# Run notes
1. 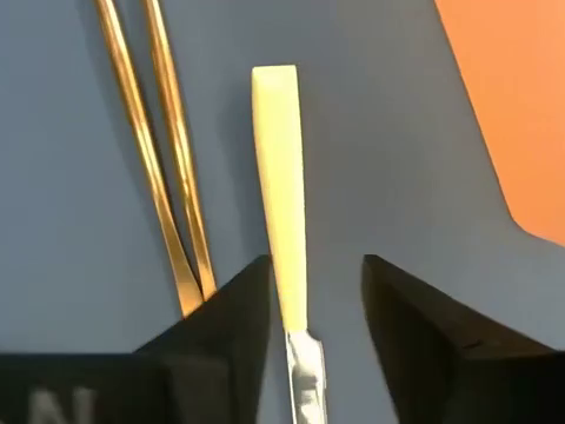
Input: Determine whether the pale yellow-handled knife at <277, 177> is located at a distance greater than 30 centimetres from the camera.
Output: Nope.
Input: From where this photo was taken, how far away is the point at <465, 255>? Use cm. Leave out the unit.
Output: 17.2
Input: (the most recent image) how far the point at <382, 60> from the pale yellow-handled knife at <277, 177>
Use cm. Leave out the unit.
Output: 7.0
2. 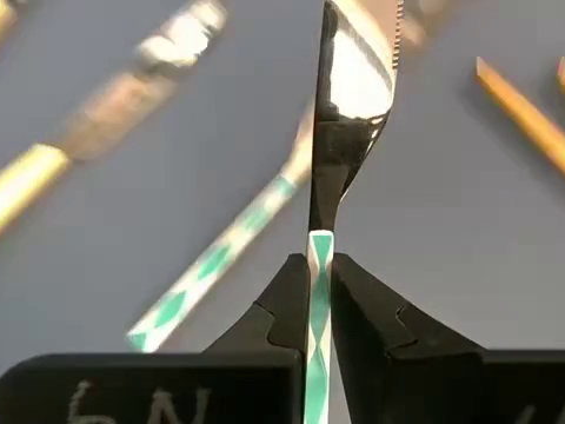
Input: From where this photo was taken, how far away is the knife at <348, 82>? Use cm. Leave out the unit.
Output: 9.8
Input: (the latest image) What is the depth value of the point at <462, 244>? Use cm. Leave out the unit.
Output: 16.4
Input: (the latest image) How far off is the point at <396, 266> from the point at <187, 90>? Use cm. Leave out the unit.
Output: 12.5
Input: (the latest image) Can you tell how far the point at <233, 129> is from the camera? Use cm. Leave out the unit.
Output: 17.5
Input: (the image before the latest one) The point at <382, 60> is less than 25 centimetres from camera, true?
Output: Yep.
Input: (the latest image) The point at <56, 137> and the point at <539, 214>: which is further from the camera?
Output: point at <56, 137>
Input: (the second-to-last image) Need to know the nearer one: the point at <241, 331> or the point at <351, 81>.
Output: point at <241, 331>
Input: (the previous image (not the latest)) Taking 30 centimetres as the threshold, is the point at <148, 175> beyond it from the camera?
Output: Nope.
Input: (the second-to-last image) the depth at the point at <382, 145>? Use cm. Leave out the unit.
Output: 16.7
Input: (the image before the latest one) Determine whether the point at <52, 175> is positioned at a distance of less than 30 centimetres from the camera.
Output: Yep.
